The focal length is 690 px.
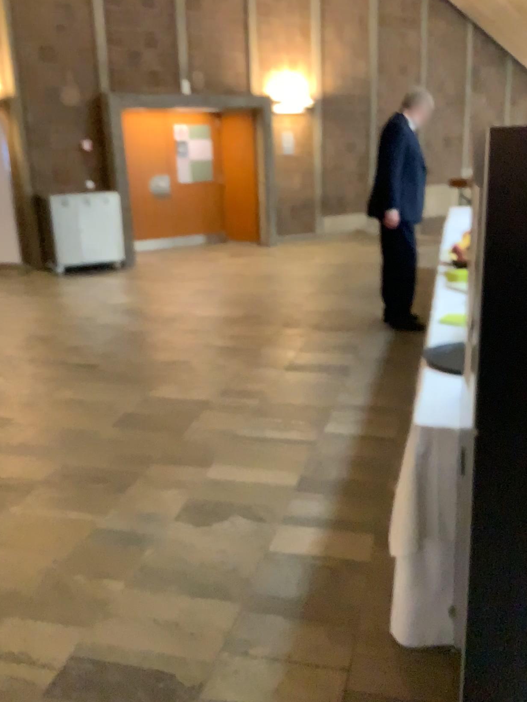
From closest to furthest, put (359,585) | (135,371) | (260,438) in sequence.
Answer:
(359,585) → (260,438) → (135,371)

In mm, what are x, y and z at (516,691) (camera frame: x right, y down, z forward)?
(516, 695, 1403)

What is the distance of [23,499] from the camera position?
10.3 feet

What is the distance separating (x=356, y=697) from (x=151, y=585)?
34.4 inches

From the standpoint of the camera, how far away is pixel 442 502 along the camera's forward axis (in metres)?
2.05

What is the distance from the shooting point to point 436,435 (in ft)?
6.49

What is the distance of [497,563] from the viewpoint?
133 centimetres

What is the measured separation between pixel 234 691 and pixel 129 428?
2094mm

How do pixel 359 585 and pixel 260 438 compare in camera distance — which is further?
pixel 260 438

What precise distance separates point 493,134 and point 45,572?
2205 millimetres

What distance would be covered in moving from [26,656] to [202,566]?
69cm

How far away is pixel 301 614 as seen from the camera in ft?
7.55

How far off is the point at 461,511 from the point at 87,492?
2.09m

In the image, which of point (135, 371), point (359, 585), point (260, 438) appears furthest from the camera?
point (135, 371)

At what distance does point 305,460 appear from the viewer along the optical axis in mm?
3420

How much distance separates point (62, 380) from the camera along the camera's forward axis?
184 inches

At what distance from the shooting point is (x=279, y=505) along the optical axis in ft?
9.87

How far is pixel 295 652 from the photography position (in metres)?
2.12

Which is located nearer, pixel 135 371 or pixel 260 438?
pixel 260 438

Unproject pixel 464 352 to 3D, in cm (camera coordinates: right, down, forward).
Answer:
(48, 0, 165)

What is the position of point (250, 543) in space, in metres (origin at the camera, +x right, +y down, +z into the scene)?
(-0.05, 0.76, 2.73)

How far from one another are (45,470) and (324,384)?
1854 mm
